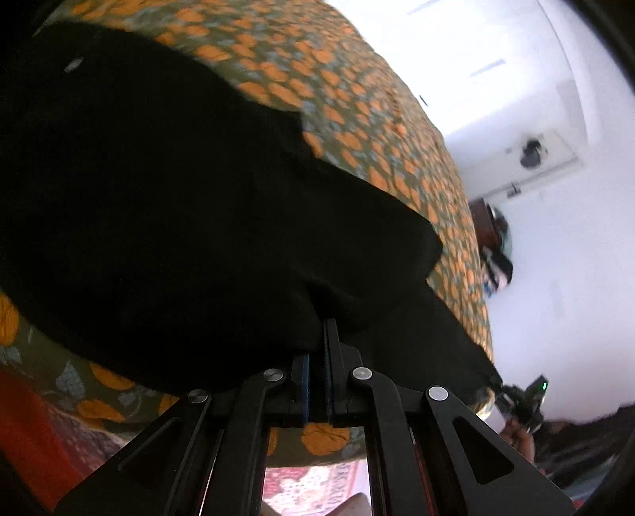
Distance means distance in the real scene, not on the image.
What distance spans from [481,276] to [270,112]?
859 mm

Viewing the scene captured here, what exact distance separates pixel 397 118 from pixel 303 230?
638mm

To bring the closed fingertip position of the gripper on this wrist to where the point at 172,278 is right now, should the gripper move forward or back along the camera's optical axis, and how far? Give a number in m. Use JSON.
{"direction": "back", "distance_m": 0.022}

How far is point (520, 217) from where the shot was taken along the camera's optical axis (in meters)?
1.864

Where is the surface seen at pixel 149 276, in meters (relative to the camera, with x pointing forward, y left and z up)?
(0.101, 0.081, -0.007)

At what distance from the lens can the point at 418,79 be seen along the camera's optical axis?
1623 millimetres

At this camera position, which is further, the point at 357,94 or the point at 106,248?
the point at 357,94

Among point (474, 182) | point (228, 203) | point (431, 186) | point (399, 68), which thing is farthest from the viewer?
point (474, 182)

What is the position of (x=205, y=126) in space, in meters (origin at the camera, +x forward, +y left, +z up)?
(0.136, 0.074, 0.092)

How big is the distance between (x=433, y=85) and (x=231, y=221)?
8.148ft

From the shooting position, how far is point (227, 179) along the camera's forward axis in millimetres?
142

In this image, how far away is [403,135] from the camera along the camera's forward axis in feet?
1.855

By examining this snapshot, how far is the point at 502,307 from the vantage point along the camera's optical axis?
169.9 centimetres

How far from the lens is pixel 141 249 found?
10.1 centimetres

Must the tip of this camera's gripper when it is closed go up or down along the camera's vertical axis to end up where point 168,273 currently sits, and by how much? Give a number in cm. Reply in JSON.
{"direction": "up", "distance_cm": 2.9}

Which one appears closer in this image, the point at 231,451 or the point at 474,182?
the point at 231,451

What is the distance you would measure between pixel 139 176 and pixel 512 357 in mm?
2358

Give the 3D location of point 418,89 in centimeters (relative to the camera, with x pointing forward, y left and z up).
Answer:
(171.6, -97.4, 160.7)

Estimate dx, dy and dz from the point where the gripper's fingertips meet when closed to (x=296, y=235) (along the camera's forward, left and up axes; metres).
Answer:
(0.037, 0.012, 0.053)

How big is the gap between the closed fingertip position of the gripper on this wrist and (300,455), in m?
0.108

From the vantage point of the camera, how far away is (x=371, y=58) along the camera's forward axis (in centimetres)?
88.7

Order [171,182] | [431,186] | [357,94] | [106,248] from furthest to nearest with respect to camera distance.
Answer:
[431,186]
[357,94]
[171,182]
[106,248]

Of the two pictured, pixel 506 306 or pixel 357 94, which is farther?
pixel 506 306

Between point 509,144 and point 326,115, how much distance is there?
3.359 m

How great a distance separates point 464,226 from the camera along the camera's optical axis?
77.8 centimetres

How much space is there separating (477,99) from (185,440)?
2800mm

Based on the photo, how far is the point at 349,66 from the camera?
51.1 cm
